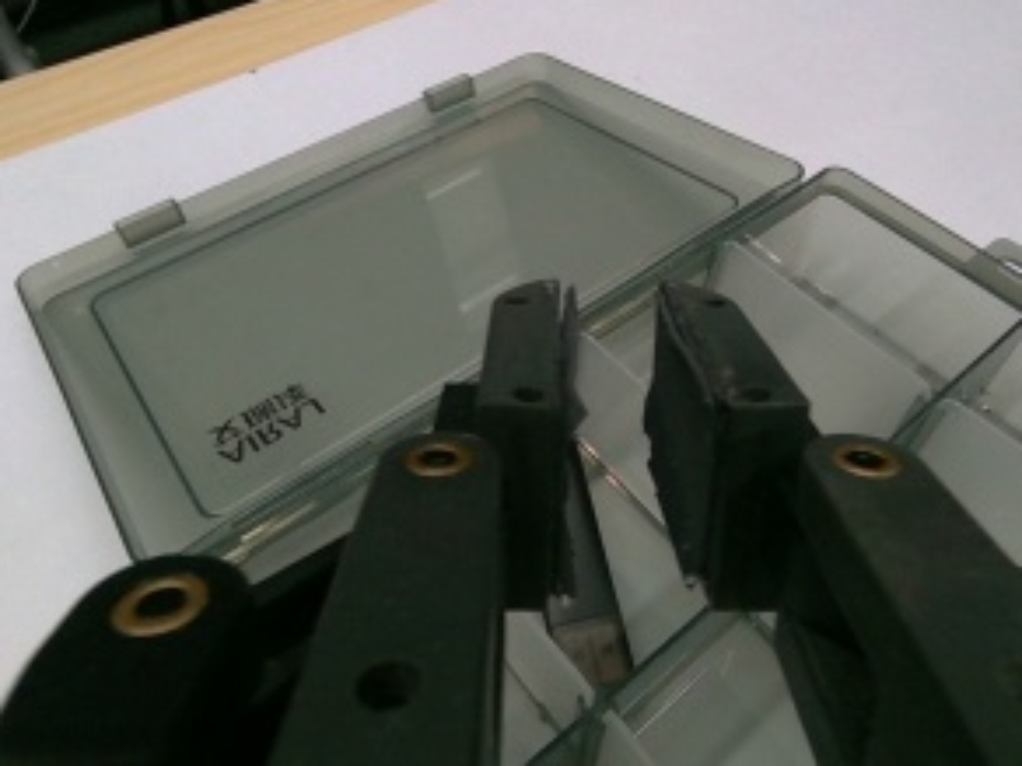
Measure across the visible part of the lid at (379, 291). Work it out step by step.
Actual size ≈ 20.6 cm
Edge pixels: (82, 427), (725, 135)
Size in pixels = √((725 − 82)² + (427 − 135)²) = 706 px
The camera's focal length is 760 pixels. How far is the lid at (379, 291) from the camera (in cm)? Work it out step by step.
Depth = focal length × actual size / size in pixels = 760 × 20.6 / 706 = 22.2 cm
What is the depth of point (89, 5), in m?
1.545
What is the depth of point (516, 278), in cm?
23.7
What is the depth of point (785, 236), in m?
0.218
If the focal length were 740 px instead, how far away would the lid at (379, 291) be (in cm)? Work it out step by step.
Depth = focal length × actual size / size in pixels = 740 × 20.6 / 706 = 21.6 cm
